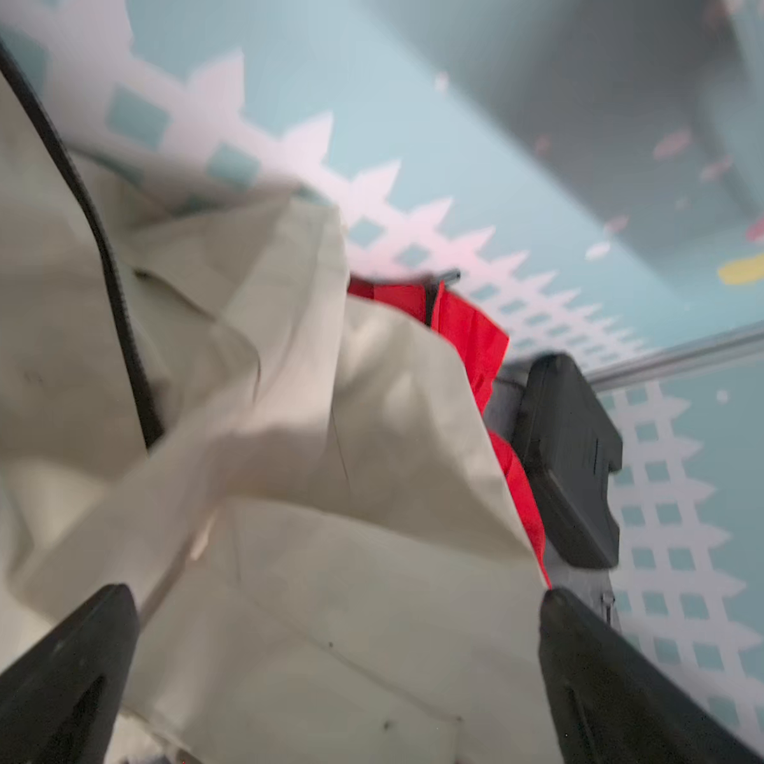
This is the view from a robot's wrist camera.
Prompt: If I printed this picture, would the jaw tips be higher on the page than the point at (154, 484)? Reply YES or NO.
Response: NO

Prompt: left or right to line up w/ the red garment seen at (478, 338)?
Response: right

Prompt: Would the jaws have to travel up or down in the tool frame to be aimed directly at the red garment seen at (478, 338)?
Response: down

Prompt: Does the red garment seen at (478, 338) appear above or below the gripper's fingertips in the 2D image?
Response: above

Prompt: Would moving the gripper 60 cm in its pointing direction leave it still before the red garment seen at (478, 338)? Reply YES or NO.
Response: NO

